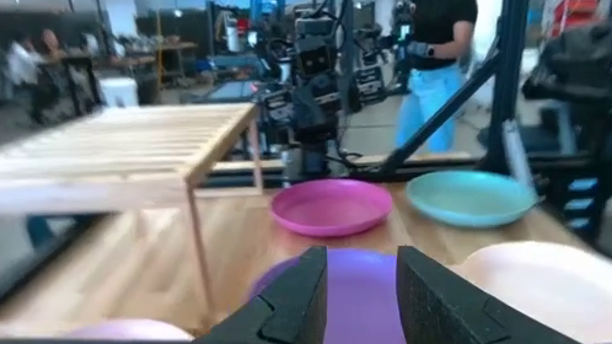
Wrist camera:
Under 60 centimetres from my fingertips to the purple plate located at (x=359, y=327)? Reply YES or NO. YES
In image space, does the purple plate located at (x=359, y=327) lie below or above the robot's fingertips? below
